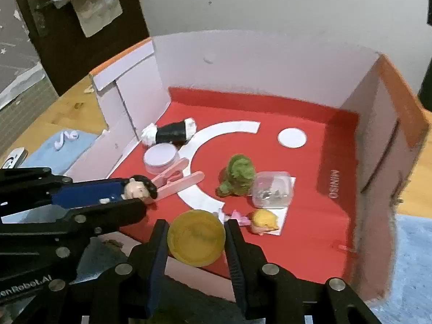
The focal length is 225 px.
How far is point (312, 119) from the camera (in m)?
0.240
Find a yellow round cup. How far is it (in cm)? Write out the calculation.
Pixel: (197, 241)
Edges: (196, 209), (196, 267)
Apparent size = 267 - 209 = 58 px
Real size ~ 3.1 cm
Depth = focal length * real size / apparent size = 225 * 3.1 / 58 = 12.0 cm
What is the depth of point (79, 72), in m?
1.073
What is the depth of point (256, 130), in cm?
25.8
